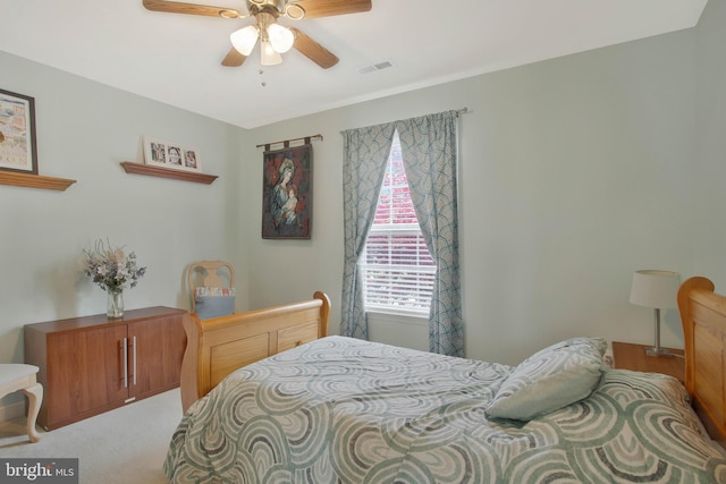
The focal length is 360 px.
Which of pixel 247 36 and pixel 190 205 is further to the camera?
pixel 190 205

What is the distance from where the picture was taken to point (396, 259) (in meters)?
3.48

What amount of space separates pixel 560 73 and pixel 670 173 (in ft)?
3.39

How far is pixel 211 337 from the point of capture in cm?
192

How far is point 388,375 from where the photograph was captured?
1877mm

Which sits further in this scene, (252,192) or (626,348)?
(252,192)

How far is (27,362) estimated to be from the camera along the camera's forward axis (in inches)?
108

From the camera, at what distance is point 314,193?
12.9 feet

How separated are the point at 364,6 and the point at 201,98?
7.88ft

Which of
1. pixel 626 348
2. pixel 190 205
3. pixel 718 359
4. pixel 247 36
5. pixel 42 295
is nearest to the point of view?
pixel 718 359

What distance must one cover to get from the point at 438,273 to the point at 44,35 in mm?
3325

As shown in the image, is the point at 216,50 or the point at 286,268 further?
the point at 286,268

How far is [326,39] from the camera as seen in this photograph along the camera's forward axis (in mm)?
2502

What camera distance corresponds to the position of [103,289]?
3.12 meters

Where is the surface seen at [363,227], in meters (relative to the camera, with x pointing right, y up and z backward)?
(0.01, 0.14, -3.52)

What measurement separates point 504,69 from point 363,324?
2530 mm

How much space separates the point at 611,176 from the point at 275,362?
2540 mm

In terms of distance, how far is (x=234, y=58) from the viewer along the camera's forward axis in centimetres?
233

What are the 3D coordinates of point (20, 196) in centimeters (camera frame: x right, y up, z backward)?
(-258, 34, -275)

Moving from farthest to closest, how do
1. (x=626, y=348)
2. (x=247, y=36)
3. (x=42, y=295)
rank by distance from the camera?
(x=42, y=295), (x=626, y=348), (x=247, y=36)

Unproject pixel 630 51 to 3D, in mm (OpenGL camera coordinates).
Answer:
(1830, 1305, -2494)

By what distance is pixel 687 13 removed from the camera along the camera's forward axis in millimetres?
2213

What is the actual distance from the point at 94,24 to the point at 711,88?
3.76 meters
